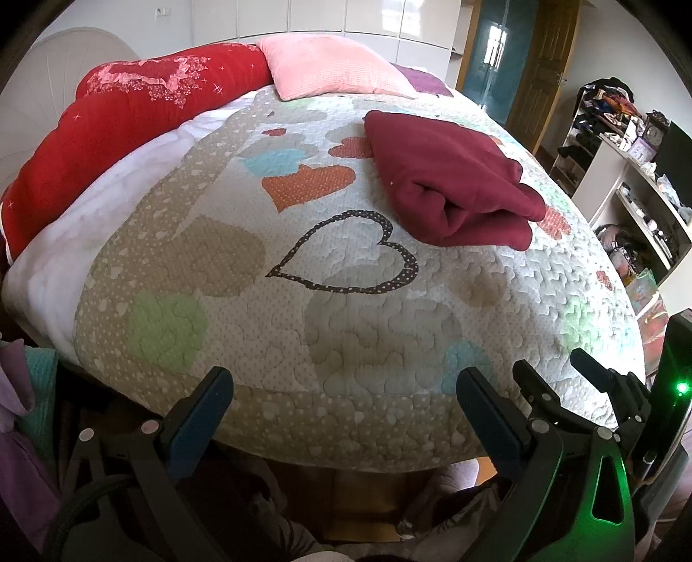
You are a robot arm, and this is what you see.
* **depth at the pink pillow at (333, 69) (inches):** 19.7
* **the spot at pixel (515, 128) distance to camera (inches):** 81.8
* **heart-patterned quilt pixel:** (355, 311)
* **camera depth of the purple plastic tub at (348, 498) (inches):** not found
